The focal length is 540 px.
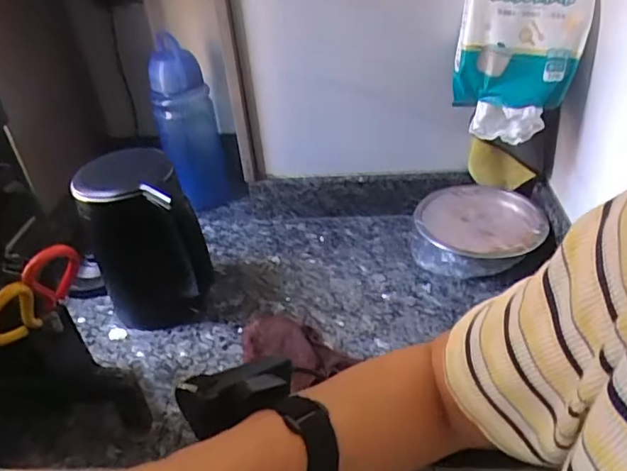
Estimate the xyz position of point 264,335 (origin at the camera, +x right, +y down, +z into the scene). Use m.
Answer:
(-0.064, 0.129, 0.698)

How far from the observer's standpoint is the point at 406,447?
0.359 metres

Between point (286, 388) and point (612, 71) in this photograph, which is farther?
point (612, 71)

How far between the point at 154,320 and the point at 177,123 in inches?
13.39

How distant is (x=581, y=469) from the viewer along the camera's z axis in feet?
0.694

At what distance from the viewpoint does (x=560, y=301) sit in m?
0.262

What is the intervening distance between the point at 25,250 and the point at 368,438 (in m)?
0.803

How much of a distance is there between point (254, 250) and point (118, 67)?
43.1 centimetres

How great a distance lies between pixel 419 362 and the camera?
0.378 m

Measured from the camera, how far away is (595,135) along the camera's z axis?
76.4 cm

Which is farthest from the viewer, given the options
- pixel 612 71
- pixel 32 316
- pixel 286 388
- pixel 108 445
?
pixel 612 71

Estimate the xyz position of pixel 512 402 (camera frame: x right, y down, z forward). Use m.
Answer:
(0.111, 0.093, 0.301)

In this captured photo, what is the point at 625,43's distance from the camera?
2.194 feet

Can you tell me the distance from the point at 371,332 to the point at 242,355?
17.8 centimetres

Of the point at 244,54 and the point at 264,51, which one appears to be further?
the point at 264,51

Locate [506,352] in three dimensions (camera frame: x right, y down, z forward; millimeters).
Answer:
(106, 64, 295)

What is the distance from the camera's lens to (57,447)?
24.73 inches

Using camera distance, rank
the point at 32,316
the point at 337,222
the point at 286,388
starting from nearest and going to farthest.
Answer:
the point at 286,388, the point at 32,316, the point at 337,222

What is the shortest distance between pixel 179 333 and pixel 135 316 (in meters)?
0.069

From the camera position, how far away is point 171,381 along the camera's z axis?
69.9cm

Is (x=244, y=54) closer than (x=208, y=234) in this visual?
Yes

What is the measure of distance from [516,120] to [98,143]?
2.637ft

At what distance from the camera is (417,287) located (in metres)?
0.801
